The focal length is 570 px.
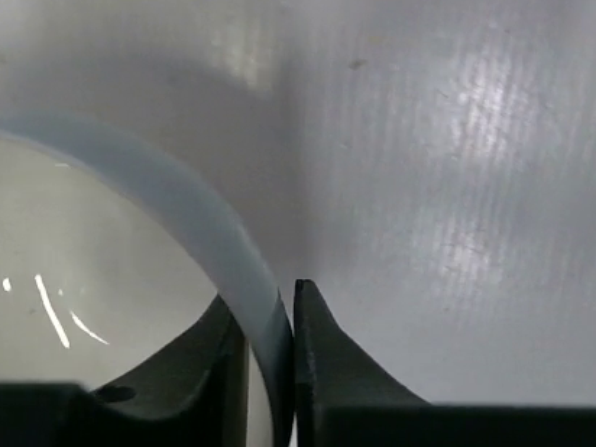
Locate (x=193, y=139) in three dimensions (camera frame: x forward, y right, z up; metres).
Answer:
(0.160, -0.029, 0.024)

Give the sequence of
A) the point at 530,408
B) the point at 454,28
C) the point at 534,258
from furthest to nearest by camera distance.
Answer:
the point at 534,258
the point at 454,28
the point at 530,408

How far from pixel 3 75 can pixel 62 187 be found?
36mm

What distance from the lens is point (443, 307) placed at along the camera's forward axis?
0.173m

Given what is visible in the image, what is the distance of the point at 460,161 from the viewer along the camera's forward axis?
0.158m

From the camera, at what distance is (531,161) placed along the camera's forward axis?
0.513 ft

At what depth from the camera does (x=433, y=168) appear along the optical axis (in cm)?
15.9

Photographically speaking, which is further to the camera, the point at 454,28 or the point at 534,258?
the point at 534,258

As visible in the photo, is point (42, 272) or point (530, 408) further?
point (42, 272)

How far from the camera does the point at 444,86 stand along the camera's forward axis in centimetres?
15.1

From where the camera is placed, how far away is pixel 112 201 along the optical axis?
0.516 feet

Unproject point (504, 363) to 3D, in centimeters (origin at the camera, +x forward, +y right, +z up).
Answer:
(17.9, 6.6, -4.5)

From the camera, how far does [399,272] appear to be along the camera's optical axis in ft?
0.558

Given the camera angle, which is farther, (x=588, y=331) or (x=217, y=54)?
(x=588, y=331)

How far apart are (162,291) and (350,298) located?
5.7 centimetres

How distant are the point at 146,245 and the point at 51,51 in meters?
0.059

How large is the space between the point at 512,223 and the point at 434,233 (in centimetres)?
2.3

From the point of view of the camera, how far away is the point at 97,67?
0.154m

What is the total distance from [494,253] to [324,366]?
9.6 cm

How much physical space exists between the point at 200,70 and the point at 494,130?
3.21 inches

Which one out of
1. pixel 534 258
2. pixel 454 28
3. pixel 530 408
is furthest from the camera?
pixel 534 258

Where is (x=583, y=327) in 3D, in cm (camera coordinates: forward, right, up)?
(17.3, 8.8, -3.2)

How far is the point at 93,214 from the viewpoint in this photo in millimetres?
159
